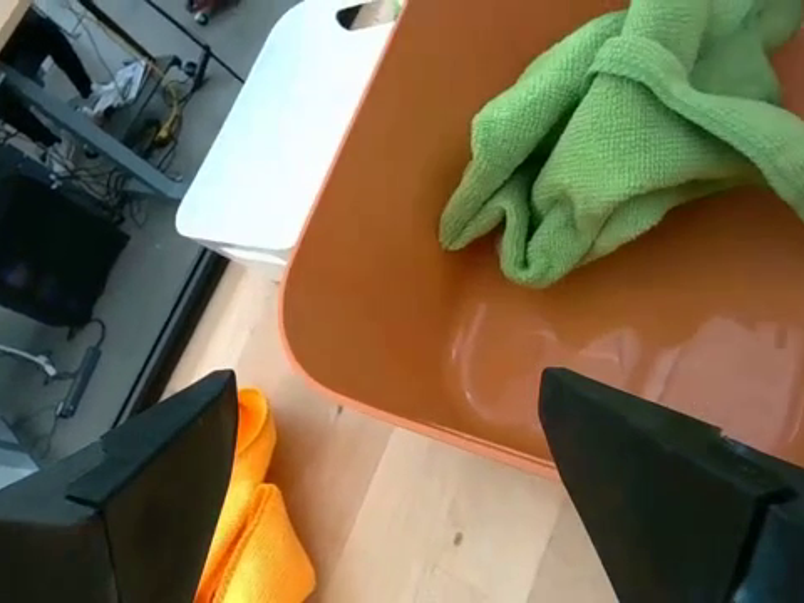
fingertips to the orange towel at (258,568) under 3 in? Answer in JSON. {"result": false}
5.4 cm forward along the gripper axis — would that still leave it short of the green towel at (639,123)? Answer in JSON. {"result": true}
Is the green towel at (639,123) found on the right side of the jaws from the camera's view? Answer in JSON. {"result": true}
